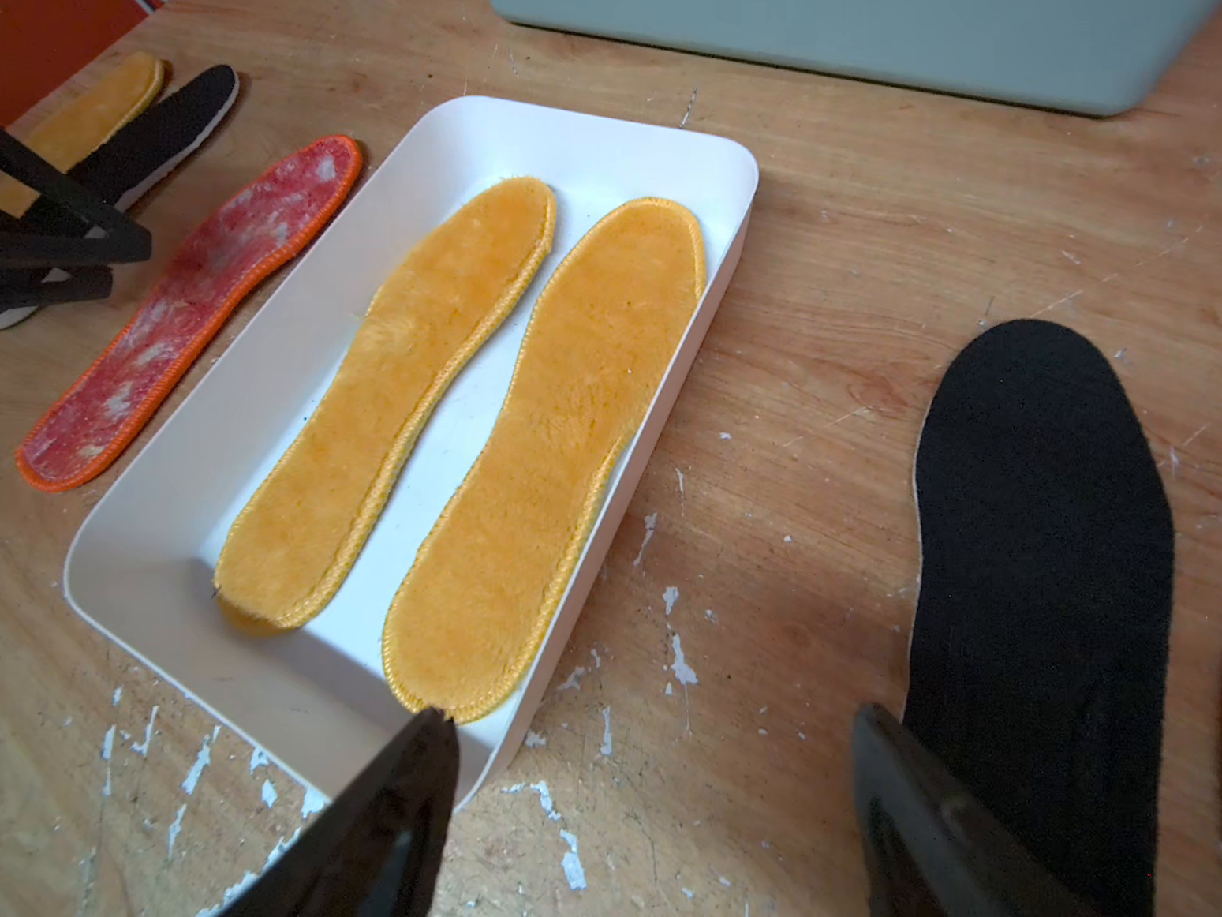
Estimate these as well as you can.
Operator: Is it correct to say that the red-and-white mottled insole at [257, 231] sits farther from the camera than the black insole at [1040, 626]?
Robot: yes
Operator: If a banner gradually covered the image from the bottom up, which of the yellow insole at [457, 283] or the black insole at [1040, 626] would be hidden first?
Robot: the black insole
Operator: Counting pixel rows from the top of the image, which of the yellow insole at [457, 283] or the black insole at [1040, 626] has the higher row index?
Robot: the black insole
Operator: From the camera's viewpoint, would 'go right of the red-and-white mottled insole at [257, 231]' be a good hint for finding the yellow insole at [457, 283]?
Robot: yes
Operator: Sweeping the red-and-white mottled insole at [257, 231] away from the black insole at [1040, 626] means moving it which way in the image, right or left?
Robot: left
Operator: If a tool sweeps the black insole at [1040, 626] leftward in the camera image, does the black insole at [1040, 626] get closer to the yellow insole at [457, 283]?
Robot: yes
